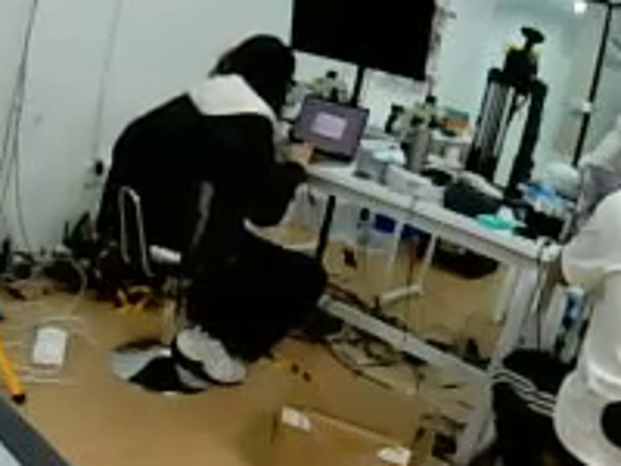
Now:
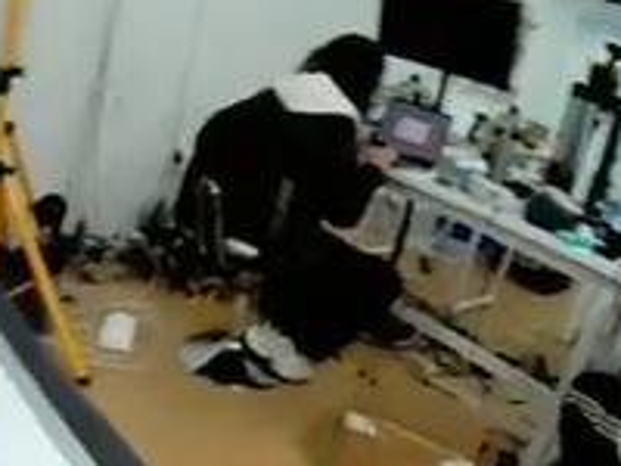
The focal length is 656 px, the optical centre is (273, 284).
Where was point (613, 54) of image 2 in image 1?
[529, 38]
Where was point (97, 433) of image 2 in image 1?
[33, 448]
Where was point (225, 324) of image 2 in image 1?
[155, 331]
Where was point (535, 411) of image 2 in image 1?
[469, 393]
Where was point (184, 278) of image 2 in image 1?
[112, 288]
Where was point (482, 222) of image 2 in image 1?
[404, 212]
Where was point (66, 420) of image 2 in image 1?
[2, 438]
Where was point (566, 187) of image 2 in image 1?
[487, 172]
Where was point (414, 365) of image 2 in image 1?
[345, 357]
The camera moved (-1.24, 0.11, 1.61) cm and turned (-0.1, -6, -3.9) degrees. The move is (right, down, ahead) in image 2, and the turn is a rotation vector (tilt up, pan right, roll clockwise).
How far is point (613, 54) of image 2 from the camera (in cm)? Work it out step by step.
In image 1: (529, 38)
Lens distortion: too large to triangulate
Depth ≈ 374.8 cm
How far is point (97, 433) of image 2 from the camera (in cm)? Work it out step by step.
In image 1: (33, 448)
Lens distortion: too large to triangulate
Depth ≈ 47.8 cm
